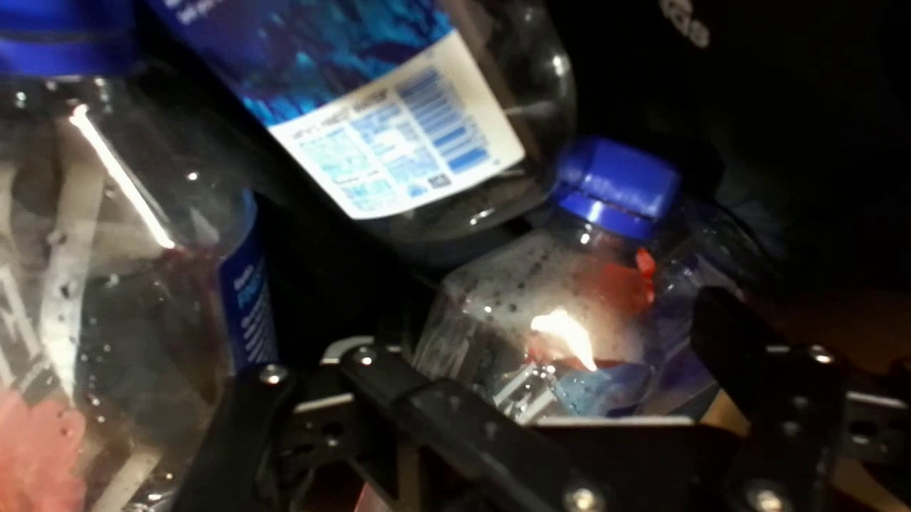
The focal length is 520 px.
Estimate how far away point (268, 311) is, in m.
0.14
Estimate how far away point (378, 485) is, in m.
0.11
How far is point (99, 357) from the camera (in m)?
0.11
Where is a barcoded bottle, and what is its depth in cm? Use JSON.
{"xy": [390, 144], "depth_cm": 11.8}
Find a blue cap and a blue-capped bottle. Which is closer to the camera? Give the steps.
Blue cap: pixel (618, 182), depth: about 14.9 cm
Blue-capped bottle: pixel (134, 294), depth: about 10.8 cm
Compare the depths: 10.8 < 14.9
Answer: blue-capped bottle
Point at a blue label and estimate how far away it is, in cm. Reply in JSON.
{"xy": [242, 269], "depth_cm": 12.4}
